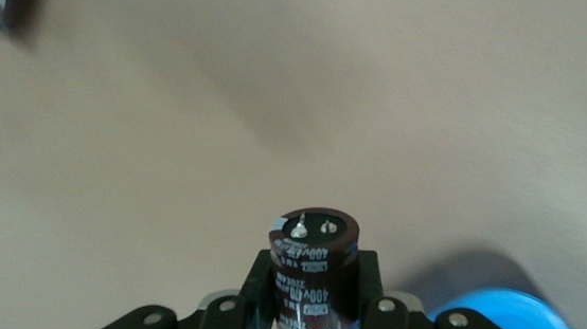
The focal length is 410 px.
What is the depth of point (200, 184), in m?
0.284
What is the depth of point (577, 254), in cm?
25.2
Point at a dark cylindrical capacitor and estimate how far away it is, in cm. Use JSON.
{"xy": [313, 281], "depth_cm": 12.4}
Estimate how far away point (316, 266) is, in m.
0.122
